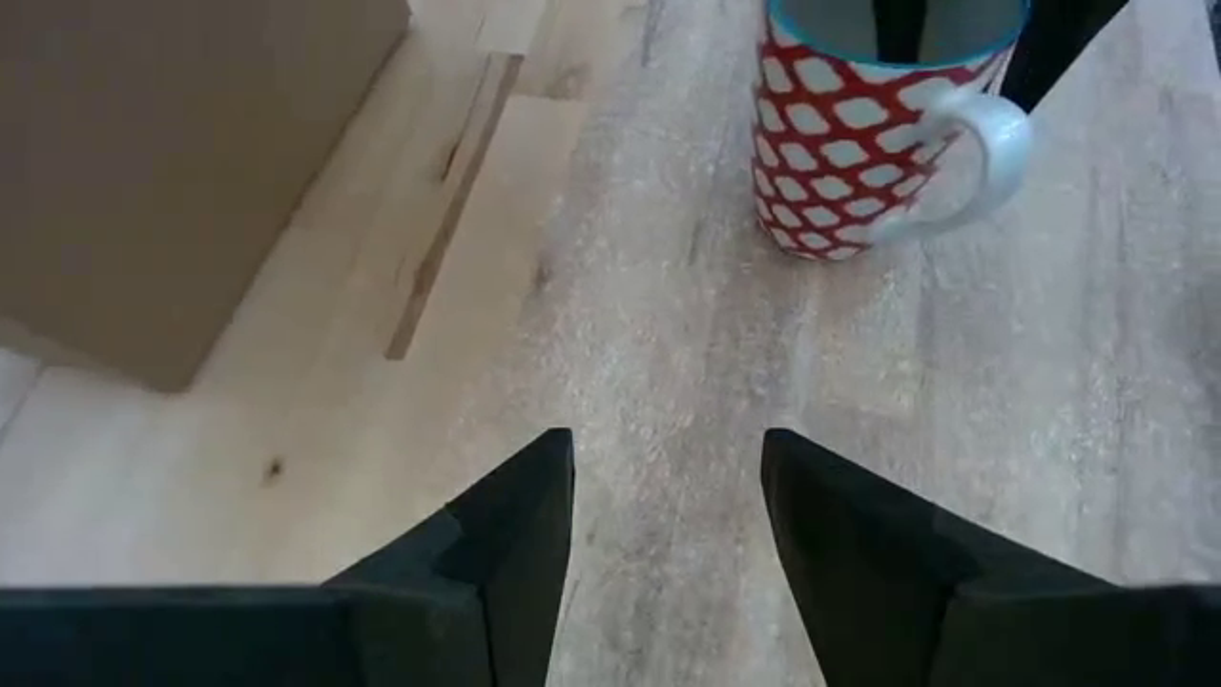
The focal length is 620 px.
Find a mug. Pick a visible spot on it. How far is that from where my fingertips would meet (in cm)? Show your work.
Where the fingertips would meet: pixel (673, 458), depth ≈ 11.0 cm
Mug: pixel (880, 67), depth ≈ 17.4 cm
Ahead = object depth - fingertip depth = 17.4 - 11.0 = 6.4 cm
Right of the fingertips ≈ 6.5 cm
Down from the fingertips ≈ -9.9 cm
Distance = √(ahead² + right² + down²) = √(6.4² + 6.5² + (-9.9)²) = 13.5 cm
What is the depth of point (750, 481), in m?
0.242
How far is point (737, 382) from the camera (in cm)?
25.8
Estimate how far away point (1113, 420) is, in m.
0.243
